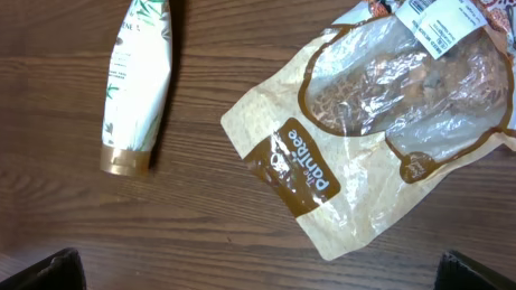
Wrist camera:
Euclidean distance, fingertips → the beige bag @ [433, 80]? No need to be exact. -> Looks like 20 cm.
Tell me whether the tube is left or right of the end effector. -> That's left.
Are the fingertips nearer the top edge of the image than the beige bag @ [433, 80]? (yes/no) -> No.
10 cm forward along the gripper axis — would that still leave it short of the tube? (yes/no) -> Yes.
